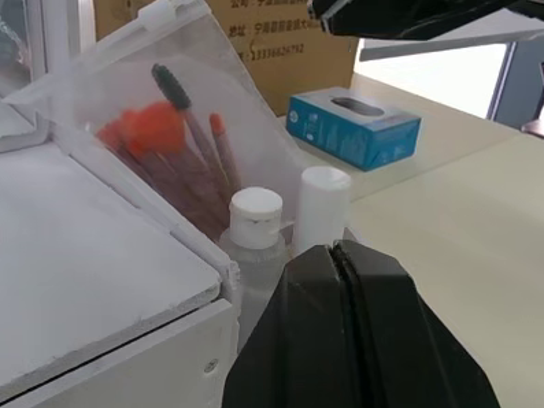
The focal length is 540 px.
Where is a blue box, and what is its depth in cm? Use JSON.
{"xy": [372, 136], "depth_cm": 52.8}
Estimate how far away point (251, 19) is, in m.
0.550
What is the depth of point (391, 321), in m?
0.069
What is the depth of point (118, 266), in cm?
18.5
